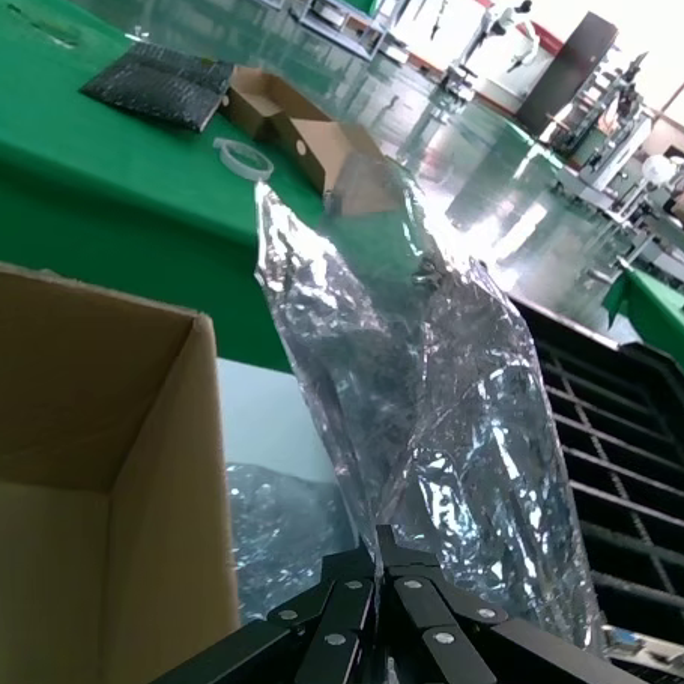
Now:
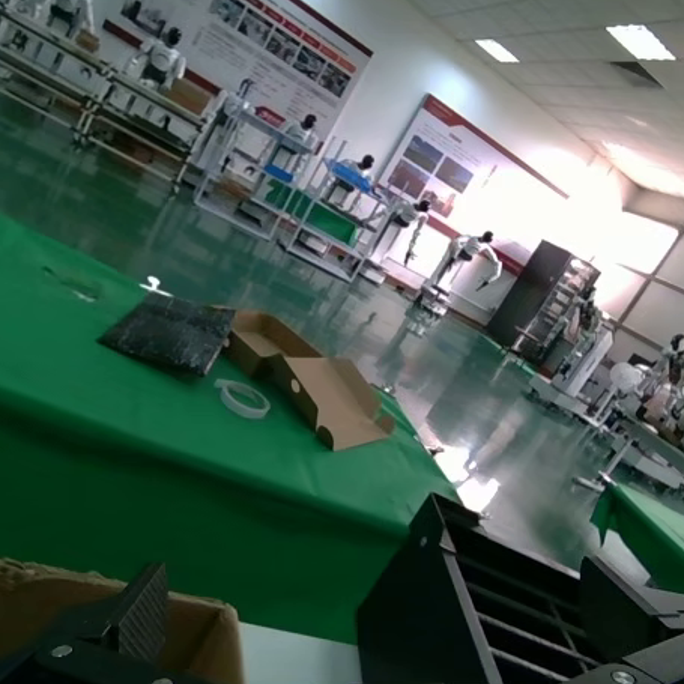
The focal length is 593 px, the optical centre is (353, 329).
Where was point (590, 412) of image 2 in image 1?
[614, 207]
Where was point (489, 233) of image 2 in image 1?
[528, 2]
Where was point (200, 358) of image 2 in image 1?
[195, 113]
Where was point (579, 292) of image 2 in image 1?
[622, 74]
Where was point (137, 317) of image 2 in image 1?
[123, 68]
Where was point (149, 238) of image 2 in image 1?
[147, 6]
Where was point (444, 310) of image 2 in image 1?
[471, 95]
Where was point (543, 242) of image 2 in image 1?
[589, 15]
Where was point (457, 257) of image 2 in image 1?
[490, 32]
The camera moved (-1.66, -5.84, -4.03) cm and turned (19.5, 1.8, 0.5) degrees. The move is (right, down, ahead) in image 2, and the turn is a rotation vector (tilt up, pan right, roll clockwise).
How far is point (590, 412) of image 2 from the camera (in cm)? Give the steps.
Match in image 1: (614, 207)
Lens distortion: small
With the camera's turn undone = (614, 207) rotated by (-19.5, -1.8, -0.5) degrees = (589, 409)
Shift in y = 409 − 412 = -3 px, too small to triangulate
Estimated depth ≈ 748.3 cm
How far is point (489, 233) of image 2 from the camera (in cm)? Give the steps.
Match in image 1: (528, 2)
Lens distortion: small
With the camera's turn undone = (528, 2) rotated by (-19.5, -1.8, -0.5) degrees = (488, 231)
Shift in y = 231 − 233 = -2 px, too small to triangulate
Estimated depth ≈ 866.4 cm
